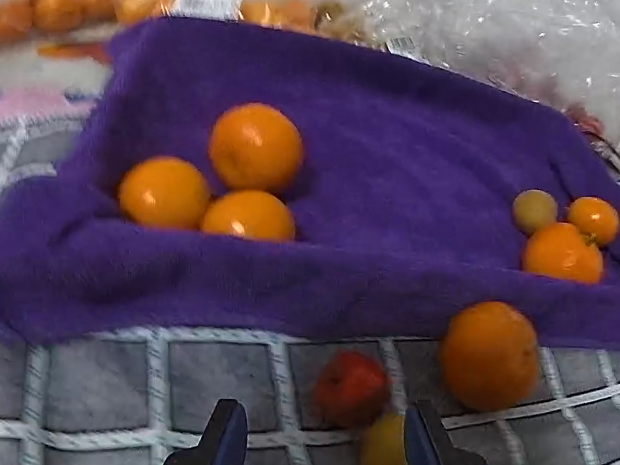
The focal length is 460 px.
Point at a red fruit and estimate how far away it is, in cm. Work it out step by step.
Position in the image: (352, 391)
Opposite edges: (335, 425), (369, 357)
Size in pixels = √((369 - 335)² + (425 - 357)²) = 76 px
Physical size ≈ 2.4 cm
Distance from the camera = focal length × physical size / size in pixels = 460 × 2.4 / 76 = 14.5 cm
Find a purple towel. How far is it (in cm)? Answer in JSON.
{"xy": [418, 158], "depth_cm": 26.3}
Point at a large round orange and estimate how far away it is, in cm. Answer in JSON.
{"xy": [489, 348], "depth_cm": 15.1}
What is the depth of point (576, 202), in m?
0.262
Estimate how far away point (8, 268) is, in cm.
11.1
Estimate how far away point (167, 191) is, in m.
0.149
